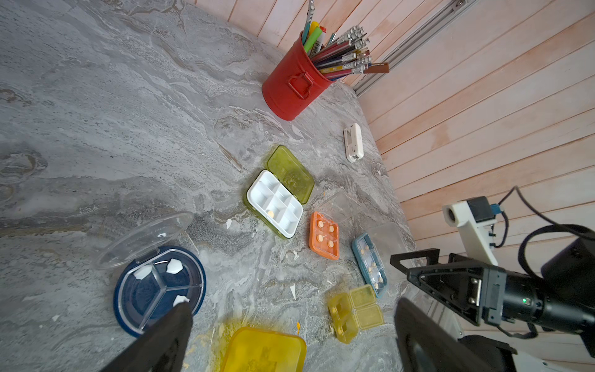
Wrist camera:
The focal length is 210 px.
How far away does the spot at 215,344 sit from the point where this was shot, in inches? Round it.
9 inches
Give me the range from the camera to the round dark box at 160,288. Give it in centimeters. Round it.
19 centimeters
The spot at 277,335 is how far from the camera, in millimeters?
251 millimeters
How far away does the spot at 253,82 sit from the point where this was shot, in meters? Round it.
0.40 meters
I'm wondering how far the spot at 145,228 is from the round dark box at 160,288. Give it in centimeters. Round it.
6 centimeters
